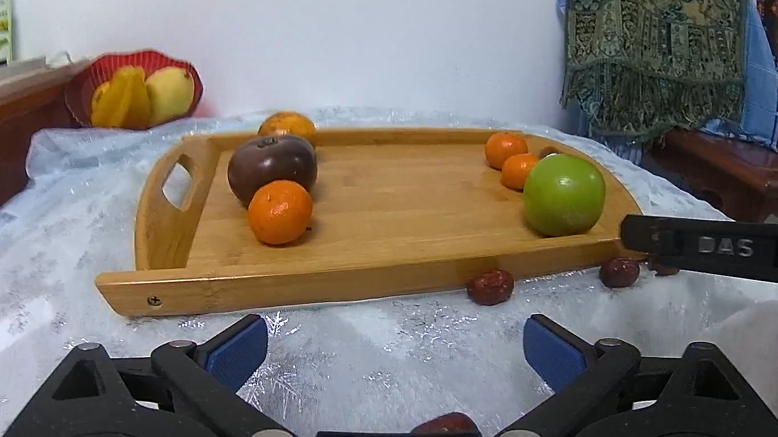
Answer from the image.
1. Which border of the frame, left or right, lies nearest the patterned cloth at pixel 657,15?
right
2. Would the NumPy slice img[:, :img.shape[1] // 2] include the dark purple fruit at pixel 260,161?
yes
